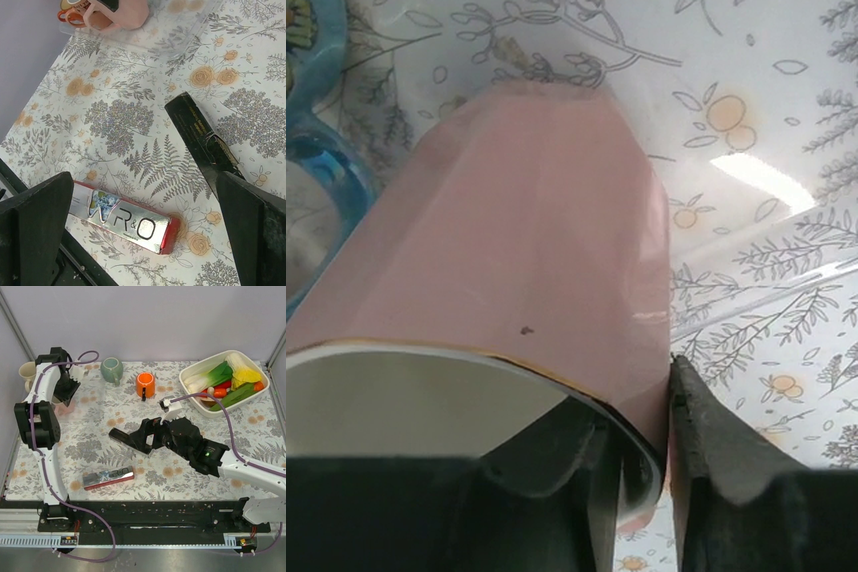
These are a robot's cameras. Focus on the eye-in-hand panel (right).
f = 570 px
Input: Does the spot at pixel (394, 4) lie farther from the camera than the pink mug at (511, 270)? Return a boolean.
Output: True
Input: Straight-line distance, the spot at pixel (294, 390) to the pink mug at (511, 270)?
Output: It's about 5.3 cm.
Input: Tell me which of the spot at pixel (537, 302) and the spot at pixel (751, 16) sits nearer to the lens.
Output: The spot at pixel (537, 302) sits closer.
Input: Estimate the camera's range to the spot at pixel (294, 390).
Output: 12.4 cm, roughly.
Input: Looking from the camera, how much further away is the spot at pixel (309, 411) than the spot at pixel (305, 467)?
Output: The gap is 9.4 cm.
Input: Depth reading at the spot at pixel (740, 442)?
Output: The camera is 8.2 cm from the spot at pixel (740, 442).
